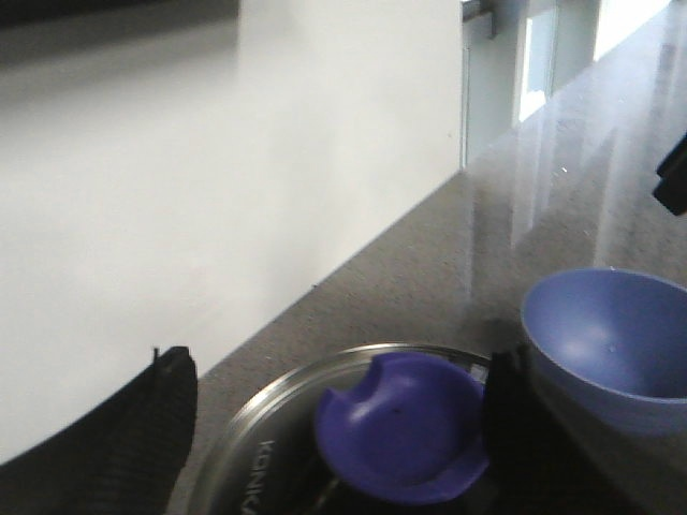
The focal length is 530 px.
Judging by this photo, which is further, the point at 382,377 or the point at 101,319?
the point at 101,319

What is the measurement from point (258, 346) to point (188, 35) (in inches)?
10.65

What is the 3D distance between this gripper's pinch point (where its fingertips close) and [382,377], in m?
0.082

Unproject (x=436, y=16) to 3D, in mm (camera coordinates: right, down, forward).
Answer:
(111, -263, 639)

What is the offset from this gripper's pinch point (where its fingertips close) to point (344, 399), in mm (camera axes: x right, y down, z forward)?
(0, 26, 74)

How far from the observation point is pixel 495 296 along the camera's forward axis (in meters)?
0.531

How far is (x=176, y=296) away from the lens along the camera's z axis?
0.422 metres

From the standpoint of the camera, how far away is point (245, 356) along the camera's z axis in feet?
1.572

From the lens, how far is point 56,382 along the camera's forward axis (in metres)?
0.358

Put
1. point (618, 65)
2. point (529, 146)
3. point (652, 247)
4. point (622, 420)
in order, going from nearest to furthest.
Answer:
point (622, 420)
point (652, 247)
point (529, 146)
point (618, 65)

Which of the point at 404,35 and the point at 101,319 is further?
the point at 404,35

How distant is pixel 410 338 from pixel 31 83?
35.1cm

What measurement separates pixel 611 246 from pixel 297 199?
1.170 feet

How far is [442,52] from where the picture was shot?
2.203 ft

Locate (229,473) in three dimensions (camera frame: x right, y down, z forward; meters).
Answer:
(-0.047, 0.096, 0.216)

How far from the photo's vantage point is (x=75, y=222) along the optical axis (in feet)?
1.118

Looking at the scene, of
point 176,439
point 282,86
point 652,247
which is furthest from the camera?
point 652,247

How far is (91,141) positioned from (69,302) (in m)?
0.106

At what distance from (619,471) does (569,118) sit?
3.211 ft

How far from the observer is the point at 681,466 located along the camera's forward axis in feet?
1.194

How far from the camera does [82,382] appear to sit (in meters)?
0.374

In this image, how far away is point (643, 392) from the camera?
0.409 meters

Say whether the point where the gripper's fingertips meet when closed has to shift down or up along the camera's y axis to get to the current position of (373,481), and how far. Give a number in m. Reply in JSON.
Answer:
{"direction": "down", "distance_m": 0.041}

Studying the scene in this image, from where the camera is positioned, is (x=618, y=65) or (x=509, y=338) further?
(x=618, y=65)

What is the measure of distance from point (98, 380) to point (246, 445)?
20.7cm

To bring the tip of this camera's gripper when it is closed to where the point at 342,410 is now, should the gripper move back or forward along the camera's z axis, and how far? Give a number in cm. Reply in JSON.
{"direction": "forward", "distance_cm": 7.0}

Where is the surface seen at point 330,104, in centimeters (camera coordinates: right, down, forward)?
(-1.4, -12.9, 51.7)
